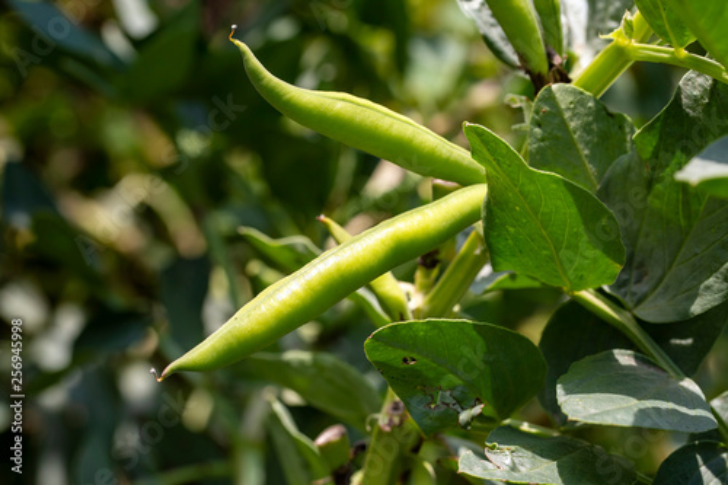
Prompt: How wide is the broad bean pod seen at (332, 280) where the fingers would close on it?
Response: about 1.6 cm

Prompt: What would the green leaf seen at (456, 370) measure tip to tip?
Response: about 6.5 cm

Prompt: need width of the green leaf seen at (456, 370)
Response: about 4.0 cm

Prompt: Guess how far the green leaf seen at (456, 370) is from the lens.
Response: about 42.6 cm

Prompt: wondering how long the broad bean pod seen at (332, 280) is
Response: about 12.8 cm

